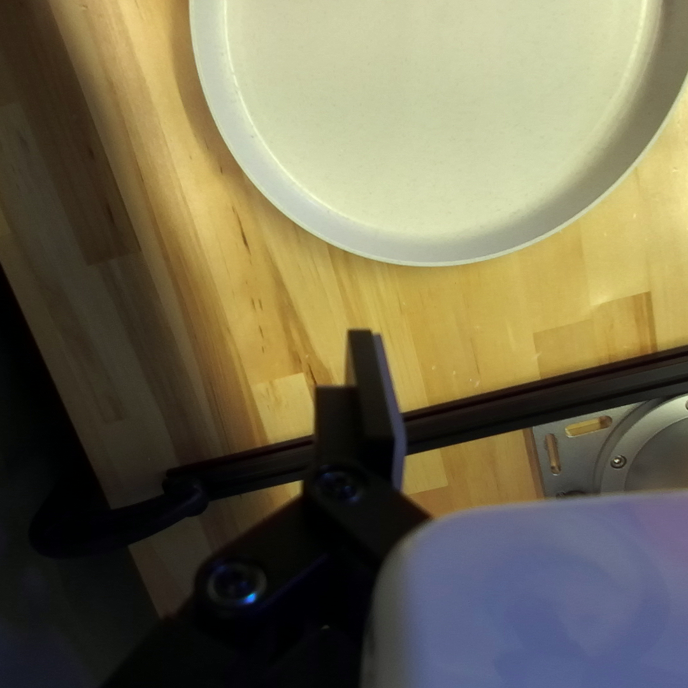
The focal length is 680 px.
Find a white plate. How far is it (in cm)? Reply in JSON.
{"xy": [436, 123], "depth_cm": 36.1}
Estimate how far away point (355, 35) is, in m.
0.348
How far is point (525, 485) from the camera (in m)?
0.445
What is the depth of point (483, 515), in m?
0.078
